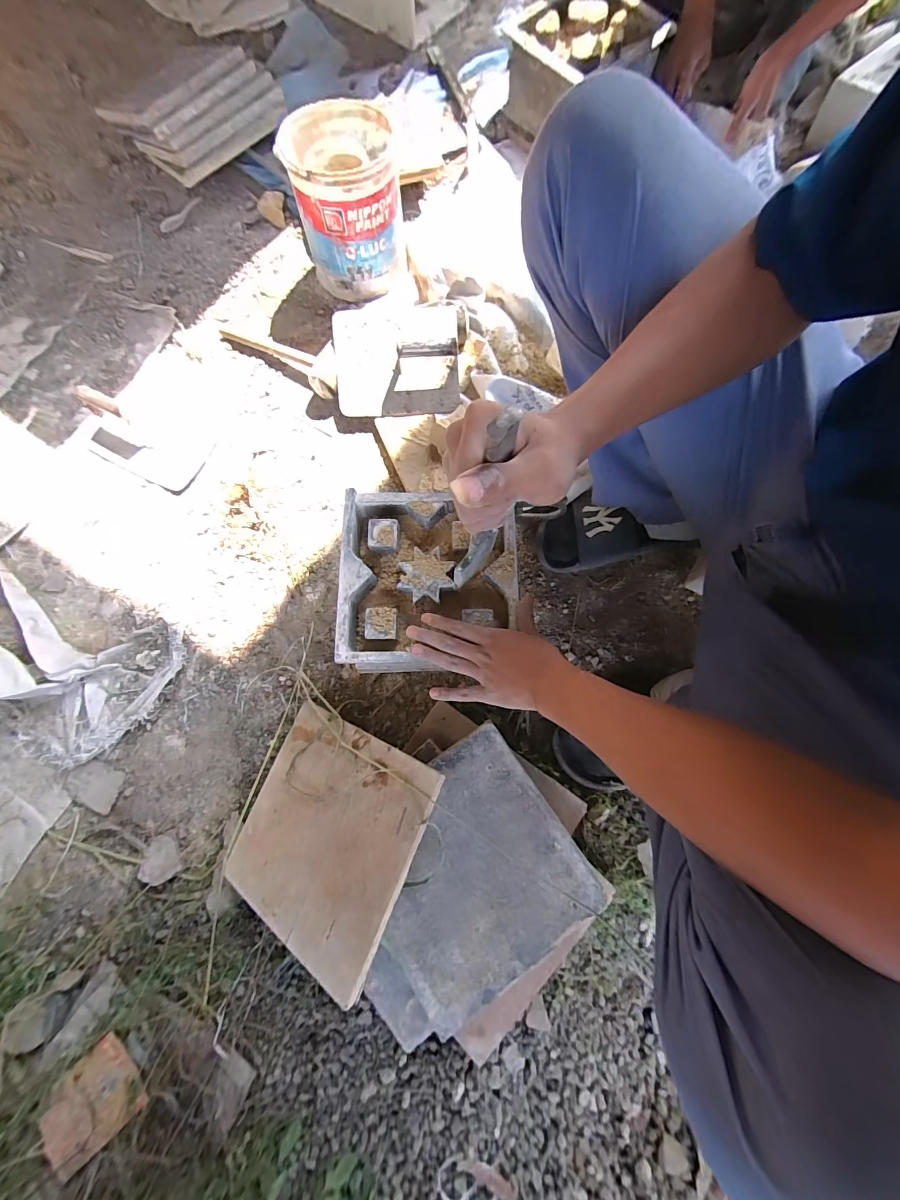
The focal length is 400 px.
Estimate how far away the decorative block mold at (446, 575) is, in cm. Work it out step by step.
Edges: (337, 581), (519, 581)
True size ≈ 24.0 cm
Size in the image = 519 − 337 = 182 px
Distance = focal length × true size / size in the image = 400 × 24.0 / 182 = 52.7 cm
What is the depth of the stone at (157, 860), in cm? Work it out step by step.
Edges: (159, 835), (159, 886)
True size ≈ 6.9 cm
Size in the image = 886 − 835 = 51 px
Distance = focal length × true size / size in the image = 400 × 6.9 / 51 = 54.1 cm
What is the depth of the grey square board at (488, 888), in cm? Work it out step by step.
Edges: (365, 993), (572, 840)
True size ≈ 31.4 cm
Size in the image = √((572 − 365)² + (993 − 840)²) = 257 px
Distance = focal length × true size / size in the image = 400 × 31.4 / 257 = 48.9 cm
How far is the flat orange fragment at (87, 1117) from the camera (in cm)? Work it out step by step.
Edges: (43, 1151), (134, 1063)
True size ≈ 14.5 cm
Size in the image = √((134 − 43)² + (1151 − 1063)²) = 127 px
Distance = focal length × true size / size in the image = 400 × 14.5 / 127 = 45.7 cm
